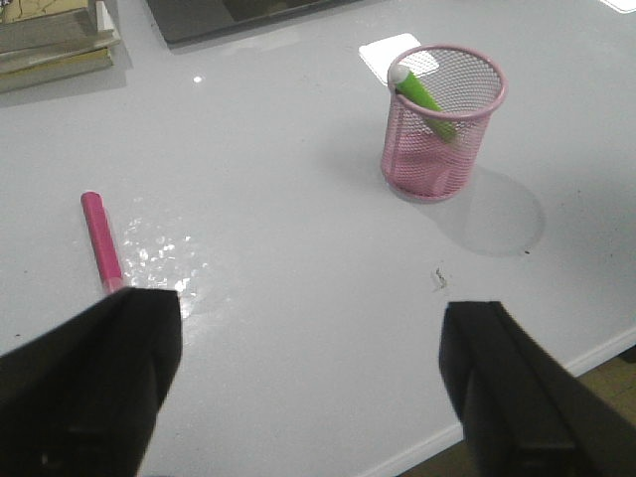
### Please estimate how far pixel [252, 190] lies from pixel [574, 200]. Measure in inches.
10.9

### Give me the range from the camera to pixel [441, 434]. Measure in inches.
12.1

### does pixel [252, 190] exceed 10 in in distance from the camera
Answer yes or no.
yes

### How much is the distance from pixel [603, 341] to pixel [50, 169] (inches)?
18.7

### Check which of pixel [603, 341] and pixel [374, 138] is farther from the camera.
pixel [374, 138]

### Estimate the camera's range to pixel [270, 108]. Measure in inches.
19.5

